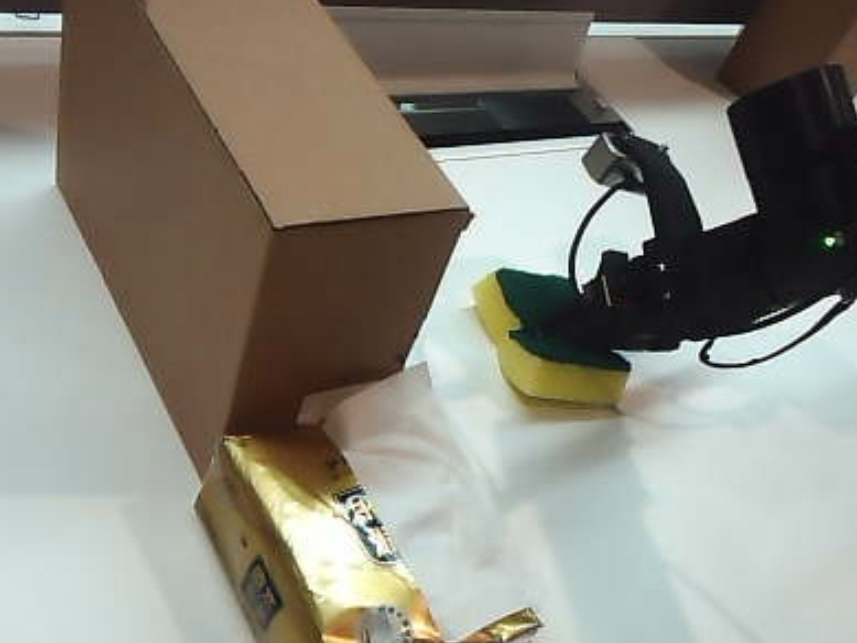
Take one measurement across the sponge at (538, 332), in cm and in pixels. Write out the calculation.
Physical size ≈ 10.2 cm
Endpoints: (495, 272), (590, 404)
Size in pixels = √((590 - 495)² + (404 - 272)²) = 163 px
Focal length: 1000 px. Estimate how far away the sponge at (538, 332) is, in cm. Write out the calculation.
Depth = focal length · physical size / size in pixels = 1000 · 10.2 / 163 = 62.6 cm
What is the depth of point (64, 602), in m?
0.428
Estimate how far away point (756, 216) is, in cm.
55.0
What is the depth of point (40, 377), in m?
0.500
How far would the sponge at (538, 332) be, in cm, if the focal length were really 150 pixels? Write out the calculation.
Depth = focal length · physical size / size in pixels = 150 · 10.2 / 163 = 9.4 cm
